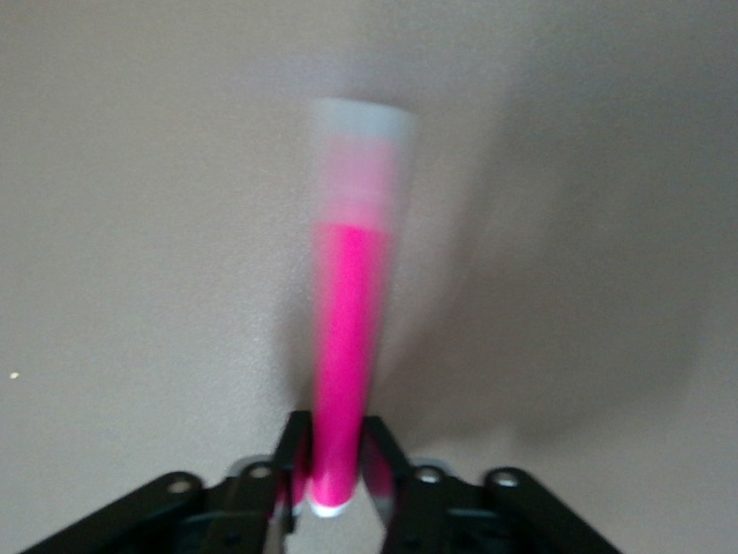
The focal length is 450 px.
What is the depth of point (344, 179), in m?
0.144
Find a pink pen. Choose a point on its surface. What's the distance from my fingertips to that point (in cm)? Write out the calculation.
Where the fingertips would meet: pixel (342, 441), depth ≈ 16.4 cm
Pink pen: pixel (364, 137), depth ≈ 14.2 cm
Ahead = object depth − fingertip depth = 14.2 − 16.4 = -2.2 cm
Right of the fingertips ≈ 0.9 cm
Down from the fingertips ≈ -10.4 cm
Total distance = √(ahead² + right² + down²) = √((-2.2)² + 0.9² + (-10.4)²) = 10.7 cm
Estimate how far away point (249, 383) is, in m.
0.161
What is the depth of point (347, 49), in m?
0.139
